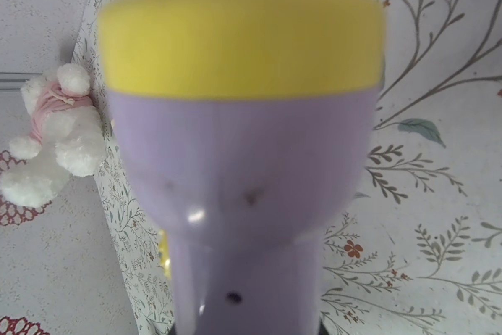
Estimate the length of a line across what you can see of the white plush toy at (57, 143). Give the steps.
True span ≈ 25.2 cm
Endpoints: (43, 204), (76, 65)
Span in the image = sqrt((76 - 43)^2 + (204 - 65)^2) = 143 px
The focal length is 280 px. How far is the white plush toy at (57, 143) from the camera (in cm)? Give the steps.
Depth = focal length * true span / span in the image = 280 * 25.2 / 143 = 49.3 cm
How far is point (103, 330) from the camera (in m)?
0.729
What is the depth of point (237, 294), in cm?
6.1
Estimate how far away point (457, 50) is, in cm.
15.0
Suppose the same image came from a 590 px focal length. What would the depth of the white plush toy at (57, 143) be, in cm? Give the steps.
Depth = focal length * true span / span in the image = 590 * 25.2 / 143 = 104.0 cm
